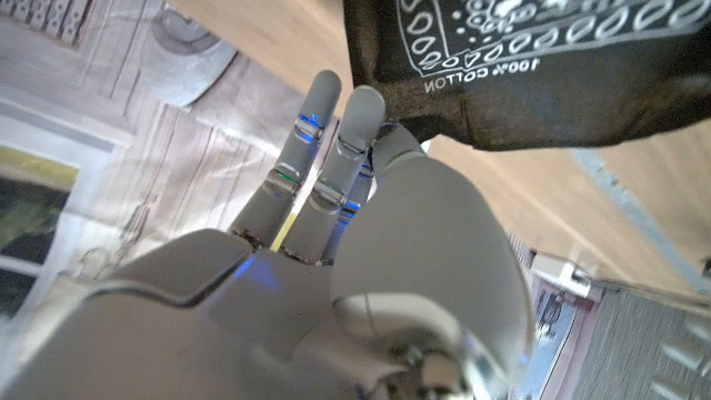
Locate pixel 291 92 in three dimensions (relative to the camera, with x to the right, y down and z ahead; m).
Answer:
(-0.104, -0.162, 0.374)

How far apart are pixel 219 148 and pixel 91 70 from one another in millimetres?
151

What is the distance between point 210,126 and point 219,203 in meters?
0.101

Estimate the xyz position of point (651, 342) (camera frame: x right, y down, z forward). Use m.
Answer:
(1.450, 0.617, 1.231)

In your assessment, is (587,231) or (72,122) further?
(587,231)

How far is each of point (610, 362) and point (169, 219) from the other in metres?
2.004

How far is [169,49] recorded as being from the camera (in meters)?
0.318

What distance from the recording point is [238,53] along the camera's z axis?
1.120 ft

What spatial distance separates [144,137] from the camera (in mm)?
322

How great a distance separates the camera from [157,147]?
1.077 ft

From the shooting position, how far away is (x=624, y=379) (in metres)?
1.256

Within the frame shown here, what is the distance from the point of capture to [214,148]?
350mm

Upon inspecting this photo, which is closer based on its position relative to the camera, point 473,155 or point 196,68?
point 473,155

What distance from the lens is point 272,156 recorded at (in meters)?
0.368

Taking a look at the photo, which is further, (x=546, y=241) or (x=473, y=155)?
(x=546, y=241)

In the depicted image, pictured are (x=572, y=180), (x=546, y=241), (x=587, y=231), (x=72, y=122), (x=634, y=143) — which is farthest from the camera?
(x=546, y=241)

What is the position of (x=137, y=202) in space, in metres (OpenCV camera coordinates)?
(-0.292, -0.007, 0.324)

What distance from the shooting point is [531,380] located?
28.06 inches

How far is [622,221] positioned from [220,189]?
504 millimetres

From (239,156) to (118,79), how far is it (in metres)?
0.154

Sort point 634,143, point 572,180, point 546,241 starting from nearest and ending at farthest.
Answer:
point 634,143 → point 572,180 → point 546,241

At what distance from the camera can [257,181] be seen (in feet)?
1.188

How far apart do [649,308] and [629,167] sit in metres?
1.735
